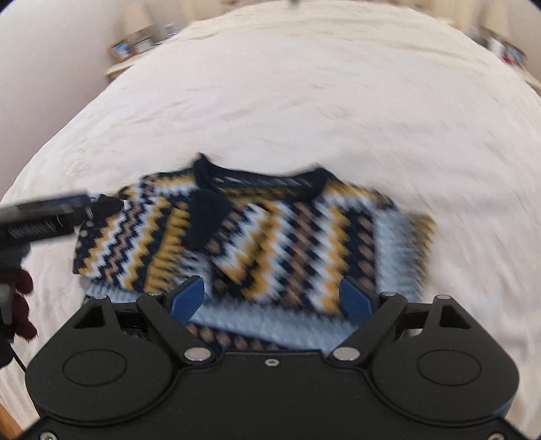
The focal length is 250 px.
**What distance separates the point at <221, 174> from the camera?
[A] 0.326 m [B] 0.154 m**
A

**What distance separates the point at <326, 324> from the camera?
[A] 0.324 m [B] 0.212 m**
B

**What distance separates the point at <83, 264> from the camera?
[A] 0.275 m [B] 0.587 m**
A

